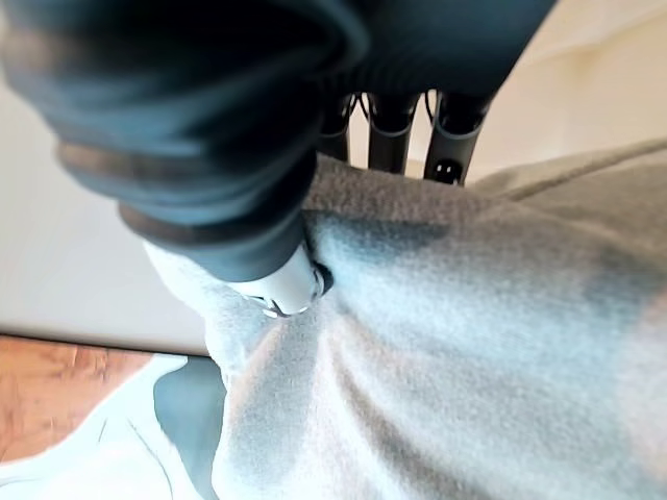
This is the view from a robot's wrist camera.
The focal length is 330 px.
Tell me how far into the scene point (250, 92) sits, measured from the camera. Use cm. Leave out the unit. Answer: 4.4
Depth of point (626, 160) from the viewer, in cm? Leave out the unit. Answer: 12.2
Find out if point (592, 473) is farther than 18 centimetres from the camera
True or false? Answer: false
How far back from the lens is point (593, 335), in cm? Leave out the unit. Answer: 10.5
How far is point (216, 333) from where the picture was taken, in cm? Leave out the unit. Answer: 15.5
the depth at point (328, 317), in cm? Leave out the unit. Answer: 13.6
